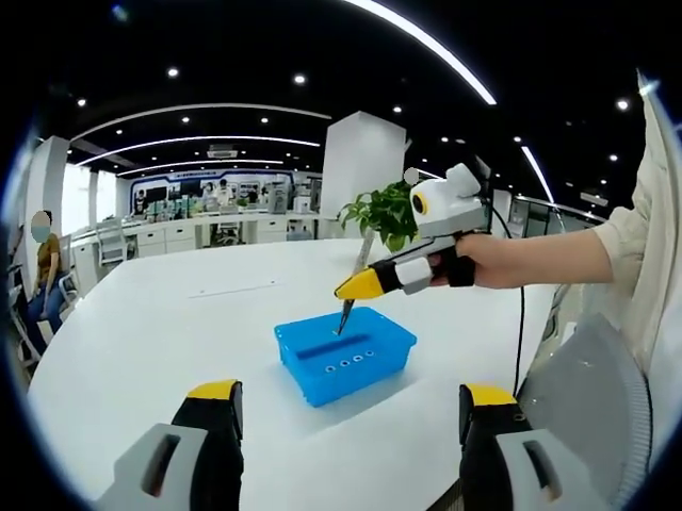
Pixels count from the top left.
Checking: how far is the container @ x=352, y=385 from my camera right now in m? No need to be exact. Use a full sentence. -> From the look of it, the container @ x=352, y=385 is 0.24 meters from the camera.
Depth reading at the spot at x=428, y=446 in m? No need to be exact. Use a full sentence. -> The spot at x=428, y=446 is at a depth of 0.18 meters.
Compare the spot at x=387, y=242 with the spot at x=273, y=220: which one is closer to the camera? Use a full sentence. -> Between the spot at x=387, y=242 and the spot at x=273, y=220, the one that comes first in depth is the spot at x=387, y=242.
